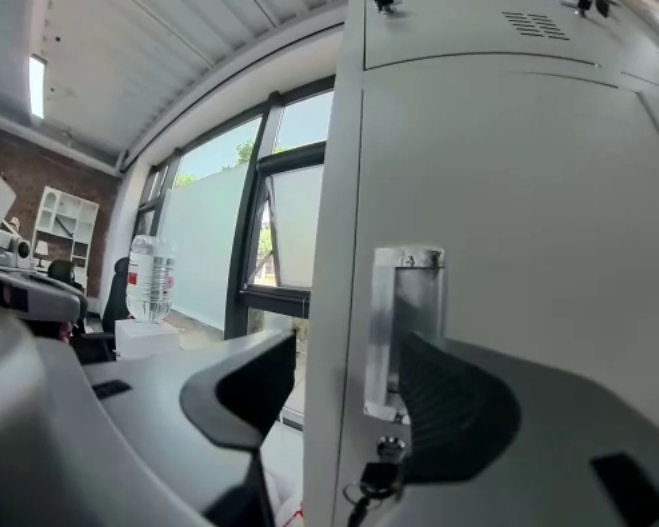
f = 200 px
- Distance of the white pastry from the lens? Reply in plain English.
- No white pastry in view, so I can't say.
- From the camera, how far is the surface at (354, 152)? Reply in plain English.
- The distance from the camera to the surface at (354, 152) is 13.9 centimetres.
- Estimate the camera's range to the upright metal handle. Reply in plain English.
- The camera sees the upright metal handle at a depth of 11.4 centimetres.
